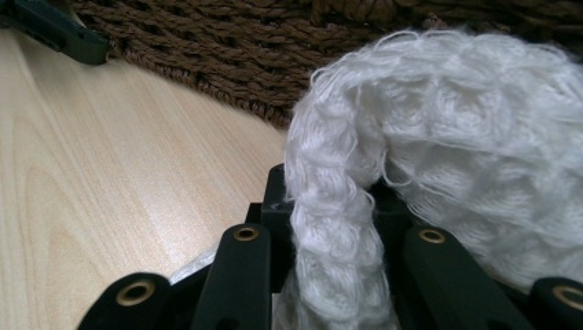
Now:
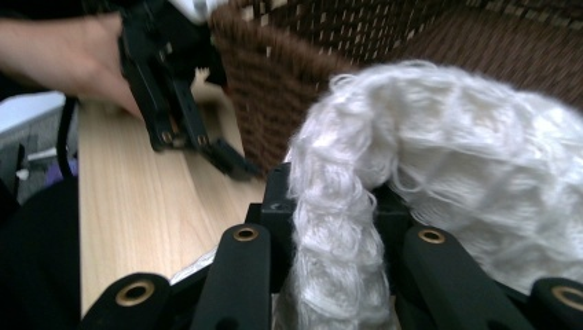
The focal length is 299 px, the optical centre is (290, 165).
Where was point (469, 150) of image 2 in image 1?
moved
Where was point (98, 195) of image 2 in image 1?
out of view
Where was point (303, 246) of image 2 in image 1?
moved
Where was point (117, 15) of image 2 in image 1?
out of view
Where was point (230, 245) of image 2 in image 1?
on the gripper
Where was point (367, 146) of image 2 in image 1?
moved
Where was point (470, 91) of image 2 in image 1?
moved
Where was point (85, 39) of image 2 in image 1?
out of view
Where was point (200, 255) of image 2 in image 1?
[39, 152]
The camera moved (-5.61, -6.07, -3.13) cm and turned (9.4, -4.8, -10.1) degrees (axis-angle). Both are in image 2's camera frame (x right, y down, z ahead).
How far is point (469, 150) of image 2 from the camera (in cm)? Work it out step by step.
Same point in image 1: it moved, so can't triangulate
Depth by eye ≈ 7.2 cm
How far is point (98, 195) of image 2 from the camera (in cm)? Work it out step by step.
Same point in image 1: out of view, so can't triangulate
Depth by eye ≈ 22.7 cm
